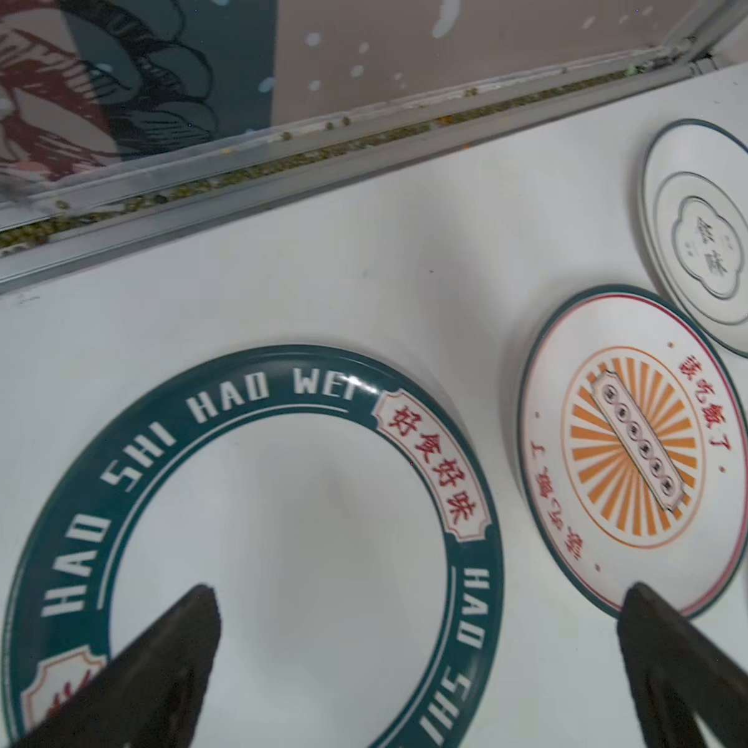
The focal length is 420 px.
For alignment with the lettered plate near (288, 481), is a rightward move of the end effector required?
A. Yes B. No
Answer: B. No
How far must I push the gripper forward so the fingertips line up with the lettered plate near (288, 481)?
A. 8 cm B. 5 cm
Answer: A. 8 cm
